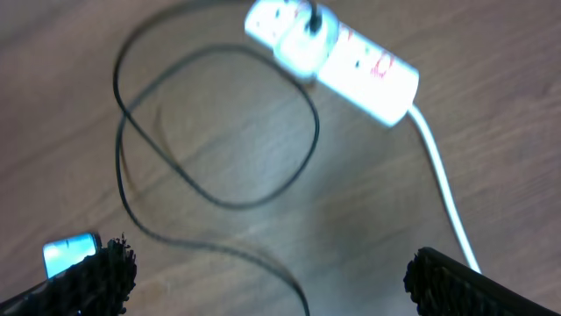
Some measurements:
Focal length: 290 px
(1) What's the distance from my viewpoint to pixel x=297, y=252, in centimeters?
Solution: 32.8 centimeters
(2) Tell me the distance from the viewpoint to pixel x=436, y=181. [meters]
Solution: 0.315 meters
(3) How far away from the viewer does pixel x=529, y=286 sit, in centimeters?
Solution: 29.9 centimeters
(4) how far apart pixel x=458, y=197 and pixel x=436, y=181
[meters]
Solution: 0.029 meters
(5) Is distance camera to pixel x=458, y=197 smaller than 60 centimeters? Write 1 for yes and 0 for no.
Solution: 1
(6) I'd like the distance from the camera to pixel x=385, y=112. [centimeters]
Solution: 30.1 centimeters
